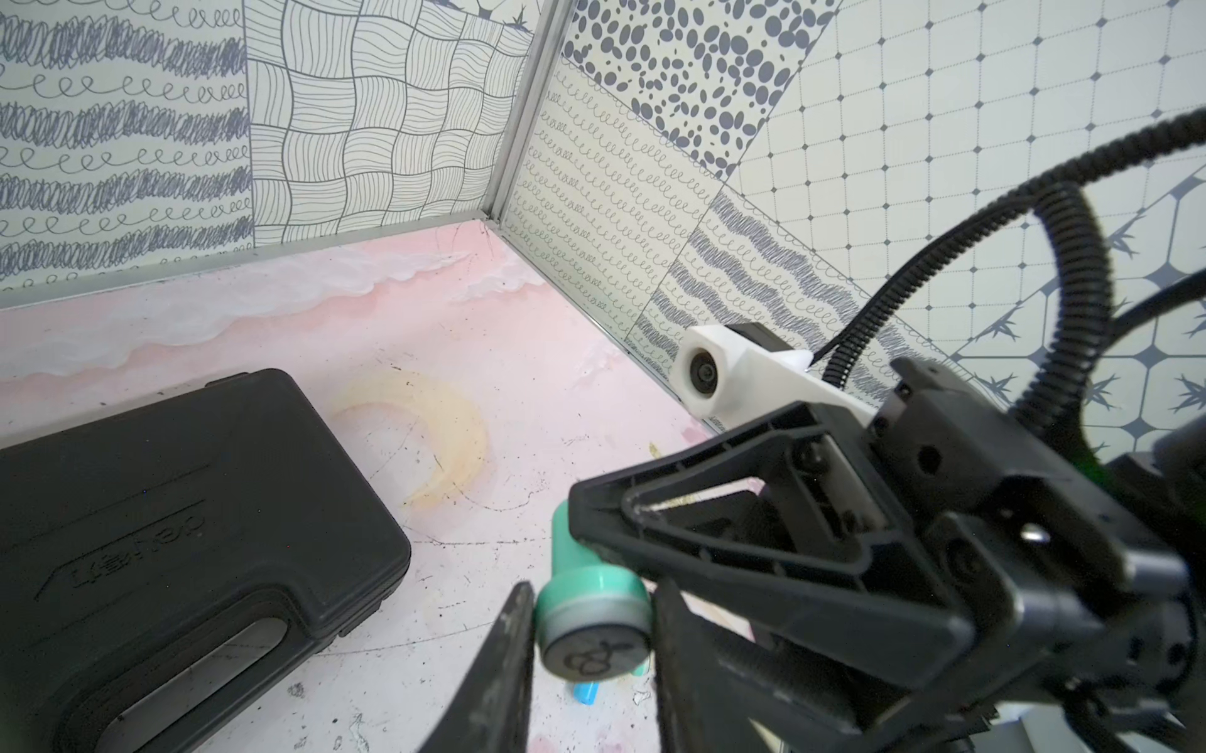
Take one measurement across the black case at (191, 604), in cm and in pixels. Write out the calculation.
Real span ≈ 18.6 cm
Edges: (129, 411), (228, 720)
Apparent span = √((228 - 129)² + (720 - 411)²) = 324 px
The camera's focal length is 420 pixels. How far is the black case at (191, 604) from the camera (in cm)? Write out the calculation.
Depth = focal length × real span / apparent span = 420 × 18.6 / 324 = 24.1 cm
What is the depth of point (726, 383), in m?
0.18
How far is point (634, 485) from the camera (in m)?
0.11
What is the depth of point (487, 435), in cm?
46.3
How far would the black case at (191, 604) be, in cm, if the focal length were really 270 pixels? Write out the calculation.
Depth = focal length × real span / apparent span = 270 × 18.6 / 324 = 15.5 cm
